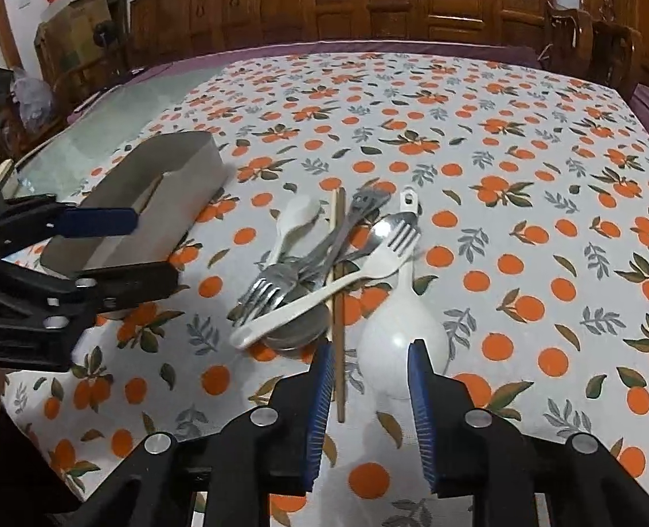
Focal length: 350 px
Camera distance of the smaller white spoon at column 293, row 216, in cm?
Roughly 28.7cm from the viewpoint.
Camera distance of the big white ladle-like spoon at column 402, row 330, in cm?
Roughly 19.7cm from the viewpoint.
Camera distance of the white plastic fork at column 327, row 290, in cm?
Roughly 23.7cm from the viewpoint.
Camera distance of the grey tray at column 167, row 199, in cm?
Roughly 28.9cm from the viewpoint.
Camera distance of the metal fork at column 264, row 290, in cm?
Roughly 23.6cm from the viewpoint.
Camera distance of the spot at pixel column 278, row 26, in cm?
Roughly 123.9cm from the viewpoint.
